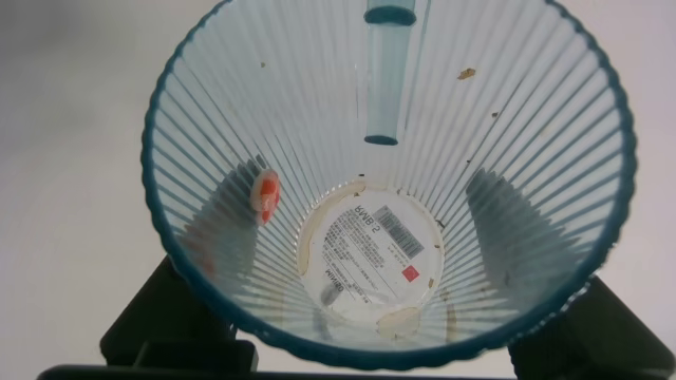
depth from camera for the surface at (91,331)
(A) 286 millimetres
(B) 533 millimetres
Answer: (A)
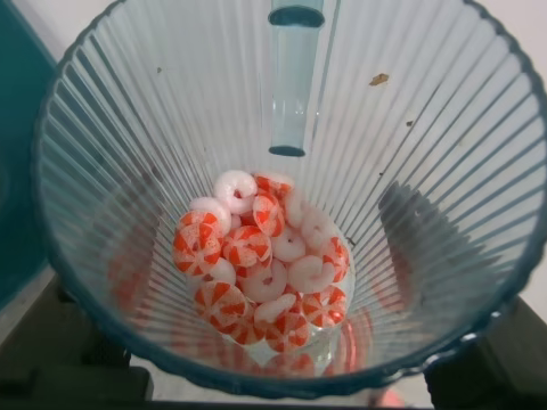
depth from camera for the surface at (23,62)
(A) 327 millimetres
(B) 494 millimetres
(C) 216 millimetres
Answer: (C)
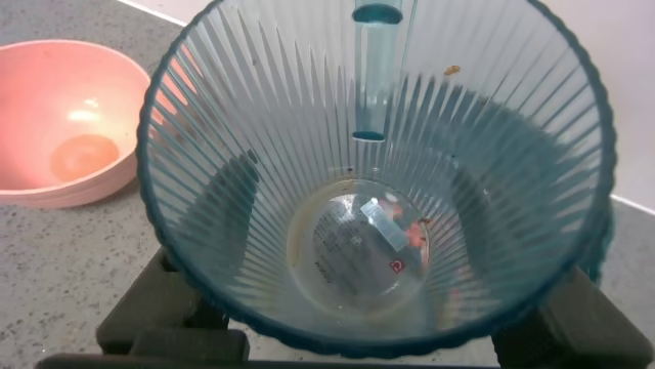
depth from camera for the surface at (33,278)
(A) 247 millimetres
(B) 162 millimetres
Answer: (A)
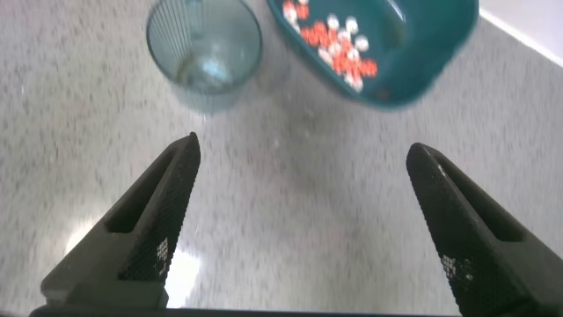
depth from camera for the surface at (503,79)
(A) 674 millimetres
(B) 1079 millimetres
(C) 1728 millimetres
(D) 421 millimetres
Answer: (D)
